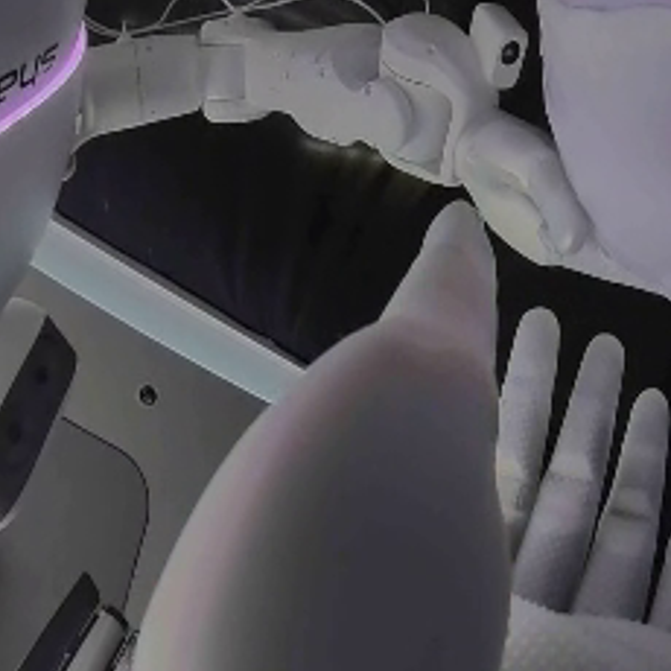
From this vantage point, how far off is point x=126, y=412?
138.6 cm.
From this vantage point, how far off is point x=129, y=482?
131.1 cm.
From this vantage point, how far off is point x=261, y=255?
157.5 cm.
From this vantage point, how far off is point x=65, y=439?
126.7 cm.
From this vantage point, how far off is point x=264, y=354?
169.0 cm.
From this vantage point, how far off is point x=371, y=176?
137.1 cm.
